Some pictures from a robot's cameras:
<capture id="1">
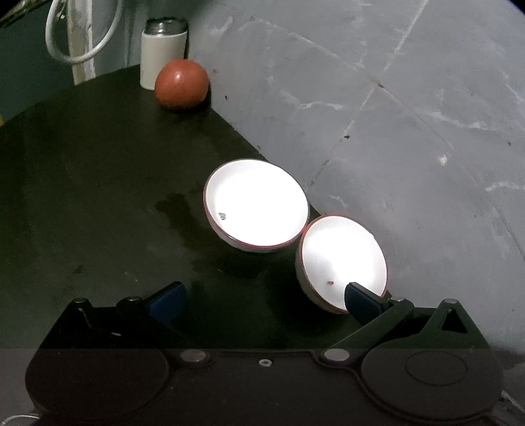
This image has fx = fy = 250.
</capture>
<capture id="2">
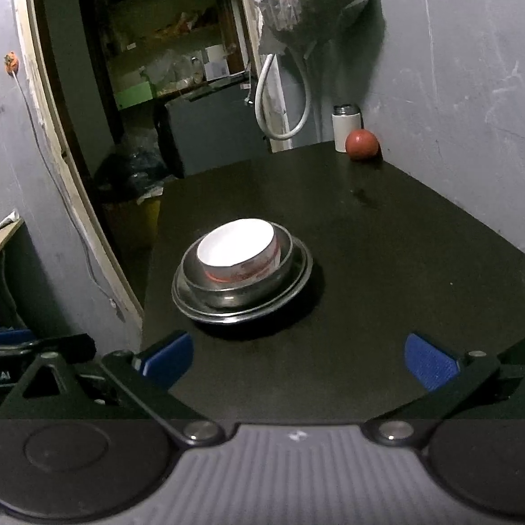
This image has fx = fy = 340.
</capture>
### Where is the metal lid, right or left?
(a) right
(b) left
a

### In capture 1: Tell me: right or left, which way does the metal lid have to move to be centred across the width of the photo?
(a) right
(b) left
a

